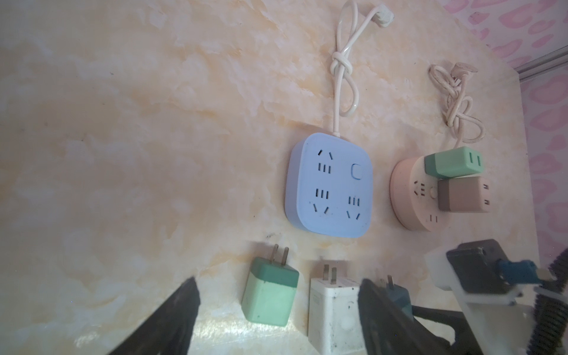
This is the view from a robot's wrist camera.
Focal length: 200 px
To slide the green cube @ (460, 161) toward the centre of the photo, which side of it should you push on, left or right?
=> right
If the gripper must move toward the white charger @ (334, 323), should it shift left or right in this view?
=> right
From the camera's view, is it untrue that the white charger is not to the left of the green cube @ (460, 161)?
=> yes
